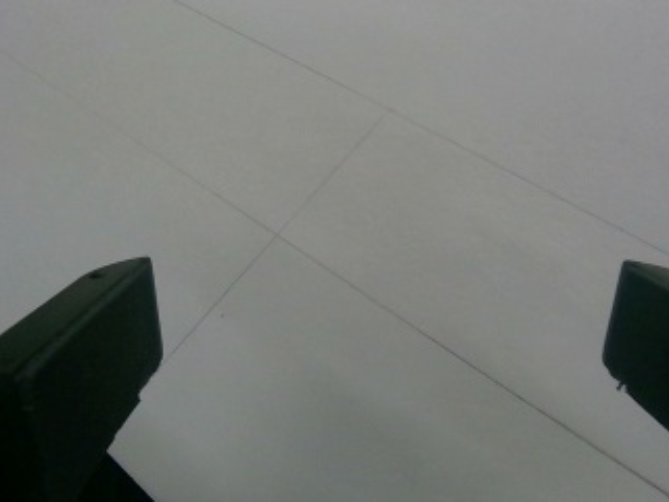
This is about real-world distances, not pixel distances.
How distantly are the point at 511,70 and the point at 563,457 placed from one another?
0.196 meters

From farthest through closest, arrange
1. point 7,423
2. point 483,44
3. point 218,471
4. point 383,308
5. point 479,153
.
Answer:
point 483,44
point 479,153
point 383,308
point 218,471
point 7,423

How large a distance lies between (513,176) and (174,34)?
0.213 metres

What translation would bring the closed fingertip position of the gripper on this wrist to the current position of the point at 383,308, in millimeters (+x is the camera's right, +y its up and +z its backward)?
(11, -18, -82)

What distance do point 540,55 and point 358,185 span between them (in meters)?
0.135

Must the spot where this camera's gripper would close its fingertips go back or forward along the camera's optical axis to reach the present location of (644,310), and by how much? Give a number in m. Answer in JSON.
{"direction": "back", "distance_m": 0.032}

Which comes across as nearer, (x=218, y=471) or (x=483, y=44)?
(x=218, y=471)

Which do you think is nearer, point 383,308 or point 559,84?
point 383,308

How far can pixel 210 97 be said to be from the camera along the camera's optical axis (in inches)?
9.86

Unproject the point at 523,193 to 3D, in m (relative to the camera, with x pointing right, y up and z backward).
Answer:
(0.090, 0.027, -0.216)

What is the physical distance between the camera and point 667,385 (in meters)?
0.077

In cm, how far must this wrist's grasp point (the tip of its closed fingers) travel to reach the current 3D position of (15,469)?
7.7

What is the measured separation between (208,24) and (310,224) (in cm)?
15.6

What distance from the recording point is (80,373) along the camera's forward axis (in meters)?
0.066

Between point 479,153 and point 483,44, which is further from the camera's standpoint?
point 483,44

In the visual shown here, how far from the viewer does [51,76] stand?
0.262 metres

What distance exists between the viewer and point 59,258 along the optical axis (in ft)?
0.691

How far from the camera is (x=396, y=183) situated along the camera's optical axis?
8.72 inches

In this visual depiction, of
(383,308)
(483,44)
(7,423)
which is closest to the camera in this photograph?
(7,423)

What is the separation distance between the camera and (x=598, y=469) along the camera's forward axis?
0.164 meters

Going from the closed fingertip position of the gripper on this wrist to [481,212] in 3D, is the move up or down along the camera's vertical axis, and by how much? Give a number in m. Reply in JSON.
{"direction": "up", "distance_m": 0.025}

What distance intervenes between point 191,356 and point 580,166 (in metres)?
0.202

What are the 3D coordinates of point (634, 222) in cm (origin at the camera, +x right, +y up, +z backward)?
(13.8, 1.3, -20.7)

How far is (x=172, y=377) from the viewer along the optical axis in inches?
7.28

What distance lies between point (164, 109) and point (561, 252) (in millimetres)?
214

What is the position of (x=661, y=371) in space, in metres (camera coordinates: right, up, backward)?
(0.057, -0.021, -0.078)

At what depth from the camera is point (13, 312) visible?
199 millimetres
